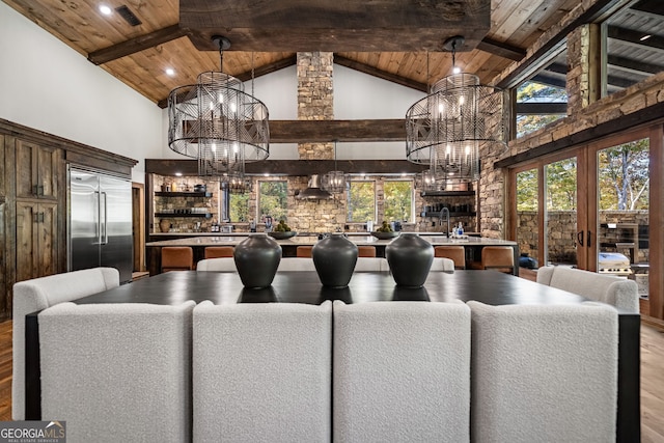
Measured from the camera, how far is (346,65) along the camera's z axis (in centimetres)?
804

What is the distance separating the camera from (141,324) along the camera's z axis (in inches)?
43.2

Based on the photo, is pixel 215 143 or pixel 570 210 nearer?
pixel 215 143

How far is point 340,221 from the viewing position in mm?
7949

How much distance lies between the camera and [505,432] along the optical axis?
1.06 m

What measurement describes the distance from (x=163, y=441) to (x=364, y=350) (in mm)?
732

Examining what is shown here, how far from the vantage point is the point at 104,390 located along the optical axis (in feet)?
3.59

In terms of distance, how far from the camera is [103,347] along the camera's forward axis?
110 cm

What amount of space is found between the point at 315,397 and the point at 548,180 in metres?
5.57

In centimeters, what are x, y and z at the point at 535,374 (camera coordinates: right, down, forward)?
(67, 50, 108)

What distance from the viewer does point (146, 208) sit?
727cm

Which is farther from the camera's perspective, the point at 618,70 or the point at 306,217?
the point at 306,217

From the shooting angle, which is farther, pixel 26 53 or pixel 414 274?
pixel 26 53

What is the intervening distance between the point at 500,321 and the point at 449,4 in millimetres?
1473

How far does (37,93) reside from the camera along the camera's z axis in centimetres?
451

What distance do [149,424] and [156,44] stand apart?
615 centimetres

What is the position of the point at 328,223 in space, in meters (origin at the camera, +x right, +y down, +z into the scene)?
(-0.09, 0.05, 7.91)

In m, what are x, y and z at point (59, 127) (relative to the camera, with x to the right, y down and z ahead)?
(-4.09, -1.42, 4.90)

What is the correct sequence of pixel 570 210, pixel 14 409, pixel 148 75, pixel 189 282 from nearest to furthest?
pixel 14 409, pixel 189 282, pixel 570 210, pixel 148 75

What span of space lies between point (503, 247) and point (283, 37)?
365cm

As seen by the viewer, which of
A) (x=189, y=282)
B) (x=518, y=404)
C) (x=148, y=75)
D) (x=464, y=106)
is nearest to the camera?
(x=518, y=404)

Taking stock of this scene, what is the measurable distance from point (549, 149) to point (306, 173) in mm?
4612

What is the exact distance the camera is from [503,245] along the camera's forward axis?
429 cm
